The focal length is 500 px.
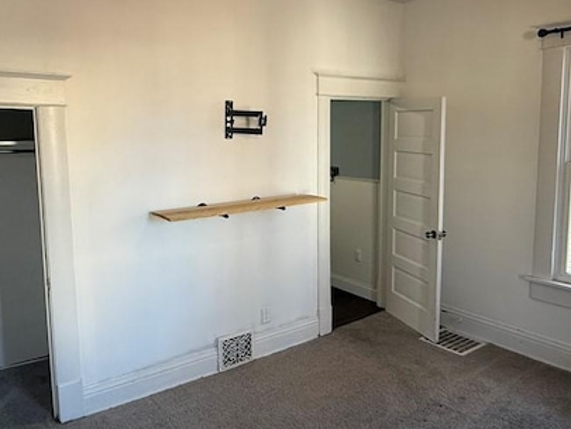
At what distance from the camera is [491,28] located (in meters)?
3.54

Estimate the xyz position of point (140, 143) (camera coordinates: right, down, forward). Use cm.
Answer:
(-85, -42, 292)

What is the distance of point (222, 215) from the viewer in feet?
10.2

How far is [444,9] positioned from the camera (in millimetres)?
3817

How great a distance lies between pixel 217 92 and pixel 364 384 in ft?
6.85

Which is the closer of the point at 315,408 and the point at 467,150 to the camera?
the point at 315,408

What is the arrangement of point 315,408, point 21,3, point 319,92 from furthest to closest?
point 319,92
point 315,408
point 21,3

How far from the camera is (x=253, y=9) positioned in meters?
3.24

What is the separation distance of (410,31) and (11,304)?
12.1 feet

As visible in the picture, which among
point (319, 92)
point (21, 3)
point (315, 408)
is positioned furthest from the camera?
point (319, 92)

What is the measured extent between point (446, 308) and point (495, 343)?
469mm

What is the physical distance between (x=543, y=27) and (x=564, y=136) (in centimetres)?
74

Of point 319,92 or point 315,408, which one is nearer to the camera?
point 315,408

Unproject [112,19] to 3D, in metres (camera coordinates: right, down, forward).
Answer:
(-0.96, -1.08, 2.72)

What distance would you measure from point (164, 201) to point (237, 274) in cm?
76

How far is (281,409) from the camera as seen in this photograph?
3.01m

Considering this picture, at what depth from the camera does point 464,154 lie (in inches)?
152

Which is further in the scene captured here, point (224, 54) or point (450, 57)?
point (450, 57)

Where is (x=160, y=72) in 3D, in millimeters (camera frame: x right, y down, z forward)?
(-741, -841, 2932)

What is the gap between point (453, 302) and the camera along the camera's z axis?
4.10 m

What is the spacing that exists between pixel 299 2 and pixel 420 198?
1.72m

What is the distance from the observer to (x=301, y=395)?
3.16 meters

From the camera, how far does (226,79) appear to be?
320cm
